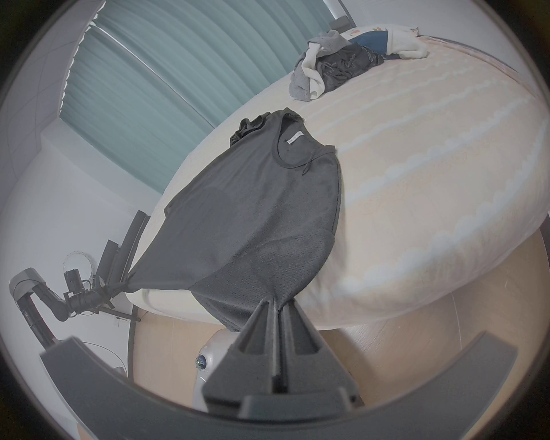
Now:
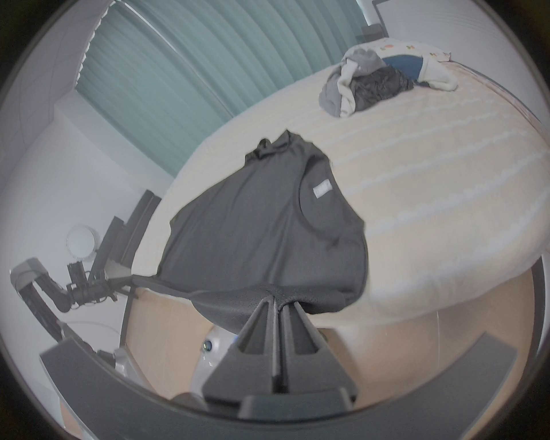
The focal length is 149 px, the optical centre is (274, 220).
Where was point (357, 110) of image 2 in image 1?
[327, 90]
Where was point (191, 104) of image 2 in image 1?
[173, 120]
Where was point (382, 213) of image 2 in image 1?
[366, 174]
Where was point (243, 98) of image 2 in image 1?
[222, 109]
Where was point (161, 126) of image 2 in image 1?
[145, 145]
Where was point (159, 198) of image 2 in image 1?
[149, 216]
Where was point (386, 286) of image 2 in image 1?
[389, 263]
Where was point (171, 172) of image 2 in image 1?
[160, 190]
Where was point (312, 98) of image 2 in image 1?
[285, 92]
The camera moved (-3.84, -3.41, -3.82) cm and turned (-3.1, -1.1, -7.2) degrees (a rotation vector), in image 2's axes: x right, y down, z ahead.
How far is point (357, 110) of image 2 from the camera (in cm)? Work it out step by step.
Match in image 1: (327, 90)
Lens distortion: too large to triangulate
Depth: about 30.6 cm
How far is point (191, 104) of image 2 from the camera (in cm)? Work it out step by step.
Match in image 1: (173, 120)
Lens distortion: too large to triangulate
Depth: about 129.8 cm
